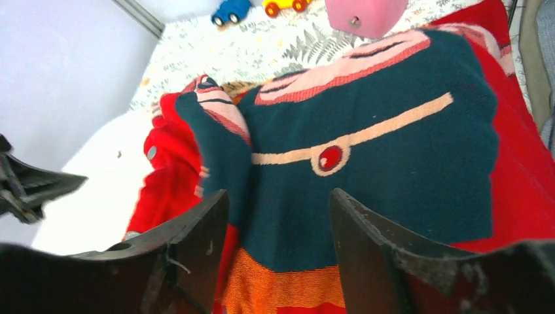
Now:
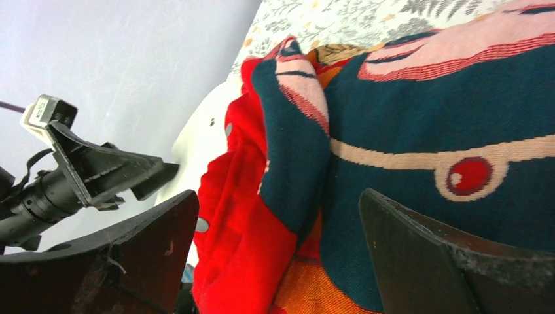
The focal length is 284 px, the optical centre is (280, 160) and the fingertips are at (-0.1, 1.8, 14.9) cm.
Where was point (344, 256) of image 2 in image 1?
[259, 235]
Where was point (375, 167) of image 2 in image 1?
[272, 164]
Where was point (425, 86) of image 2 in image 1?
[299, 105]
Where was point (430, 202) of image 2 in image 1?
[310, 180]
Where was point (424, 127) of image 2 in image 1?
[300, 132]
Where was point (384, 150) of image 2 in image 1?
[276, 151]
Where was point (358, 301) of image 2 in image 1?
[273, 268]
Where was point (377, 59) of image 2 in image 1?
[267, 89]
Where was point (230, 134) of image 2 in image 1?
[155, 156]
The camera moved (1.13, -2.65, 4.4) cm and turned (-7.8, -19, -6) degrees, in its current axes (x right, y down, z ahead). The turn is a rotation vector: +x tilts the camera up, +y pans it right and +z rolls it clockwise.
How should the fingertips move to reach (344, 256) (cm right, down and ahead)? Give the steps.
Match in image 1: (259, 235)
Lens distortion: small
Corrected for the turn = (259, 235) rotated by (7.8, 19, 6) degrees = (348, 198)
Parallax in y = 198 - 256 = -58 px
Pixels from centre = 198 - 160 = 38 px
Depth = (focal length * move down - pixels from centre * move ahead) / parallax = (284 * (-2.65) - 38 * 4.4) / (-58) = (-752.6 - 167.2) / (-58) = -919.8 / (-58) = 15.9 cm
Right of the camera = (x - centre x) * depth / focal length = (344 - 280) * 15.9 / 284 = 3.6 cm
Down from the camera = (y - centre y) * depth / focal length = (256 - 160) * 15.9 / 284 = 5.4 cm
Offset = (right, down, depth) - fingertips = (3.6, 5.4, 15.9) - (-0.1, 1.8, 14.9) = (3.7, 3.6, 1.0) cm
Would closing now pinch that exact spot? no
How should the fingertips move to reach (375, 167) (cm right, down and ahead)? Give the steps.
Match in image 1: (272, 164)
Lens distortion: small
Corrected for the turn = (272, 164) rotated by (7.8, 19, 6) degrees = (371, 128)
Parallax in y = 128 - 167 = -39 px
Pixels from centre = 128 - 160 = -32 px
Depth = (focal length * move down - pixels from centre * move ahead) / parallax = (284 * (-2.65) - (-32) * 4.4) / (-39) = (-752.6 - (-140.8)) / (-39) = -611.8 / (-39) = 15.7 cm
Right of the camera = (x - centre x) * depth / focal length = (375 - 280) * 15.7 / 284 = 5.3 cm
Down from the camera = (y - centre y) * depth / focal length = (167 - 160) * 15.7 / 284 = 0.4 cm
Offset = (right, down, depth) - fingertips = (5.3, 0.4, 15.7) - (-0.1, 1.8, 14.9) = (5.4, -1.4, 0.8) cm
Would closing now pinch that exact spot? no
